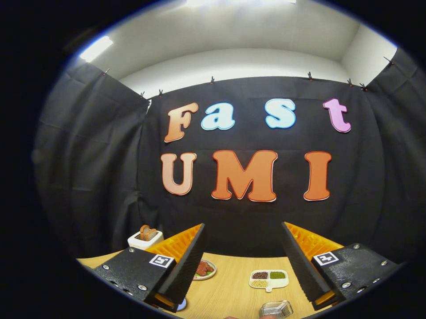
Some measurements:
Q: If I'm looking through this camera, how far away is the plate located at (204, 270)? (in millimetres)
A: 449
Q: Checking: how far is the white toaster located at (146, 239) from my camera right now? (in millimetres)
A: 519
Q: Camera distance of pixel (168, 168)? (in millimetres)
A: 970
